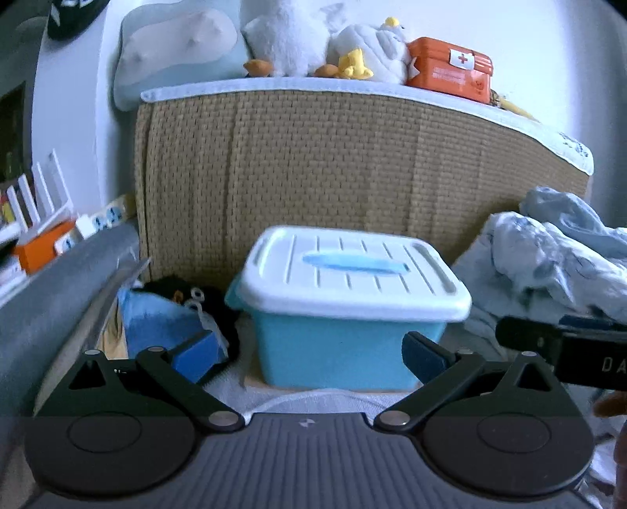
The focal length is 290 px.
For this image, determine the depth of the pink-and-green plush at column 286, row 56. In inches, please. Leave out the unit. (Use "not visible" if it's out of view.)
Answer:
not visible
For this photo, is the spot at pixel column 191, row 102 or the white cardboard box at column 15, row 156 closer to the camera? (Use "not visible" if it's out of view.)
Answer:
not visible
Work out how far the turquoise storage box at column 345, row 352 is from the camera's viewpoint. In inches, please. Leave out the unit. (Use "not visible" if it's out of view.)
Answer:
13.0
